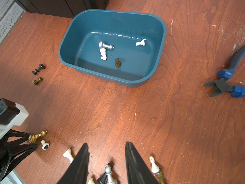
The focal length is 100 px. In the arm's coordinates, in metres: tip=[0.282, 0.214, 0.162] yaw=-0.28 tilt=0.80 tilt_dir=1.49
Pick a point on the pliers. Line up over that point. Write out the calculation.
Pliers: at (222, 84)
Going straight down, the gripper lands at: (122, 136)
Offset right in the picture ≈ 0.205 m
Offset up in the picture ≈ 0.095 m
Picture right, in the arm's axes = (cos(yaw), sin(yaw)) = (cos(-0.28), sin(-0.28)) = (0.961, -0.276)
Picture up, in the arm's axes = (-sin(yaw), cos(yaw)) = (0.276, 0.961)
Move = offset right × picture right + offset up × picture up = 0.205 × (0.961, -0.276) + 0.095 × (0.276, 0.961) = (0.223, 0.035) m
New position = tip + move = (0.282, 0.214) + (0.223, 0.035) = (0.505, 0.249) m
Distance to move = √(0.223² + 0.035²) = 0.226 m
Lined up before moving (within 0.02 m)? 0.226 ≥ 0.02, so no
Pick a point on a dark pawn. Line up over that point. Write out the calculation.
Dark pawn: at (117, 62)
Going straight down, the gripper lands at: (122, 136)
Offset right in the picture ≈ -0.005 m
Offset up in the picture ≈ 0.166 m
Picture right, in the arm's axes = (cos(yaw), sin(yaw)) = (cos(-0.28), sin(-0.28)) = (0.961, -0.276)
Picture up, in the arm's axes = (-sin(yaw), cos(yaw)) = (0.276, 0.961)
Move = offset right × picture right + offset up × picture up = -0.005 × (0.961, -0.276) + 0.166 × (0.276, 0.961) = (0.041, 0.161) m
New position = tip + move = (0.282, 0.214) + (0.041, 0.161) = (0.323, 0.375) m
Distance to move = √(0.041² + 0.161²) = 0.166 m
Lined up before moving (within 0.02 m)? 0.166 ≥ 0.02, so no
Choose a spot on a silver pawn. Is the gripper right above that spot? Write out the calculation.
Silver pawn: at (105, 45)
Going straight down, the gripper lands at: (122, 136)
Offset right in the picture ≈ -0.040 m
Offset up in the picture ≈ 0.228 m
Picture right, in the arm's axes = (cos(yaw), sin(yaw)) = (cos(-0.28), sin(-0.28)) = (0.961, -0.276)
Picture up, in the arm's axes = (-sin(yaw), cos(yaw)) = (0.276, 0.961)
Move = offset right × picture right + offset up × picture up = -0.040 × (0.961, -0.276) + 0.228 × (0.276, 0.961) = (0.024, 0.230) m
New position = tip + move = (0.282, 0.214) + (0.024, 0.230) = (0.306, 0.444) m
Distance to move = √(0.024² + 0.230²) = 0.231 m
Lined up (within 0.02 m)? 0.231 ≥ 0.02, so no
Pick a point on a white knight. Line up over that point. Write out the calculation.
White knight: at (103, 54)
Going straight down, the gripper lands at: (122, 136)
Offset right in the picture ≈ -0.048 m
Offset up in the picture ≈ 0.203 m
Picture right, in the arm's axes = (cos(yaw), sin(yaw)) = (cos(-0.28), sin(-0.28)) = (0.961, -0.276)
Picture up, in the arm's axes = (-sin(yaw), cos(yaw)) = (0.276, 0.961)
Move = offset right × picture right + offset up × picture up = -0.048 × (0.961, -0.276) + 0.203 × (0.276, 0.961) = (0.010, 0.208) m
New position = tip + move = (0.282, 0.214) + (0.010, 0.208) = (0.292, 0.422) m
Distance to move = √(0.010² + 0.208²) = 0.208 m
Lined up before moving (within 0.02 m)? 0.208 ≥ 0.02, so no
